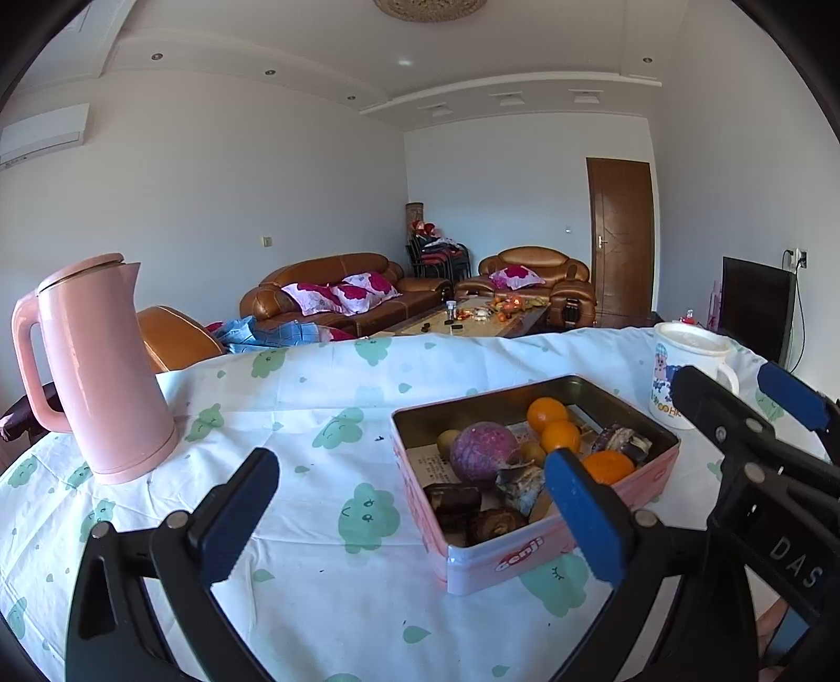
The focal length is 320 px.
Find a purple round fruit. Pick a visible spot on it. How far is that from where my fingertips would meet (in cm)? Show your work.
Where the fingertips would meet: at (410, 442), depth ≈ 13.1 cm
Purple round fruit: at (485, 446), depth ≈ 21.3 cm
Forward = object depth − fingertip depth = 21.3 − 13.1 = 8.2 cm
Right of the fingertips ≈ 5.2 cm
Down from the fingertips ≈ 2.6 cm
Total distance = √(forward² + right² + down²) = √(8.2² + 5.2² + 2.6²) = 10.1 cm
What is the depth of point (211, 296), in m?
2.21
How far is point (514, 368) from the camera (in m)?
0.35
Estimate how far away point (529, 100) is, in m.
2.82
